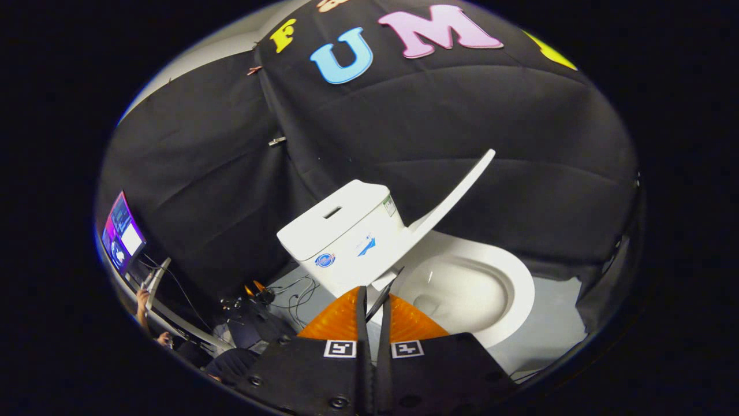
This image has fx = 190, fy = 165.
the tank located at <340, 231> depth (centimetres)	50.4
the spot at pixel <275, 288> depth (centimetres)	128.0
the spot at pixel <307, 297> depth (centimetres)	110.9
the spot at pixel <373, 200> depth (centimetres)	58.7
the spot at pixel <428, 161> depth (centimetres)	68.1
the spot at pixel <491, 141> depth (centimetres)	46.9
